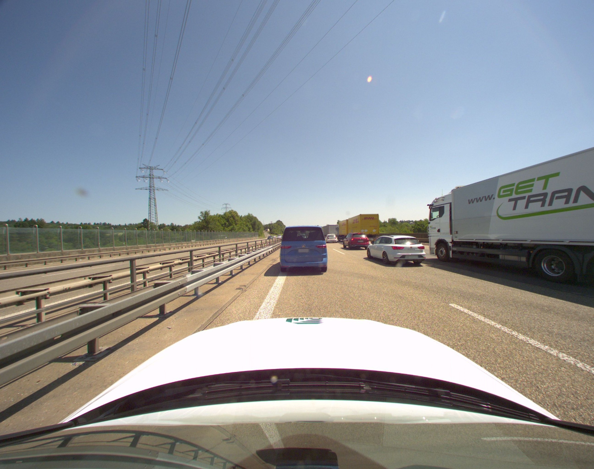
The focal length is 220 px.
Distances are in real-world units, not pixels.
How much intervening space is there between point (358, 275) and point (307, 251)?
6.84ft

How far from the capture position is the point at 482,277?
24.3ft

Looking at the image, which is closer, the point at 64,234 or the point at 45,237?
the point at 45,237

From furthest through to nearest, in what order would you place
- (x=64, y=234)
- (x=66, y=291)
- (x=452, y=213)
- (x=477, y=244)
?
(x=64, y=234), (x=452, y=213), (x=477, y=244), (x=66, y=291)

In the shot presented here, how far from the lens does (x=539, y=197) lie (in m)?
6.95

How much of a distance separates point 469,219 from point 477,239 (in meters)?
0.94

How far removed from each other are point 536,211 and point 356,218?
78.6 ft

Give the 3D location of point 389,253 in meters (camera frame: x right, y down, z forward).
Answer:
(4.20, 0.95, 10.60)

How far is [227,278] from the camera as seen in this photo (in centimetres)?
740

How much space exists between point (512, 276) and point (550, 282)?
3.53 ft

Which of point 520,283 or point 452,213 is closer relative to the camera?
point 520,283

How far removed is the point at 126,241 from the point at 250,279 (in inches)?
1262

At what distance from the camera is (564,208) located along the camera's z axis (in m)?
6.32

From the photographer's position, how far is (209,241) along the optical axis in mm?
57598

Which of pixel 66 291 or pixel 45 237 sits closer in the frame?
pixel 66 291

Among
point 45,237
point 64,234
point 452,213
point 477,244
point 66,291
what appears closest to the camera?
point 66,291

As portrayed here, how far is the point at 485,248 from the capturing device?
9760 mm

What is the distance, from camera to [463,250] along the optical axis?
1024cm

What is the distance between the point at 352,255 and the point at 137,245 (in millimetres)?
32324

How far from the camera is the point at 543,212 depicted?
22.5ft

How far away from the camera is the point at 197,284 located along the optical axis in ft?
15.3

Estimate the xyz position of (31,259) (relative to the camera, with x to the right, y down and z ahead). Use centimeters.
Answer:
(-2381, 226, 1959)

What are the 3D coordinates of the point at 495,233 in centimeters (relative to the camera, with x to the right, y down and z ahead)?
(748, 2, 857)
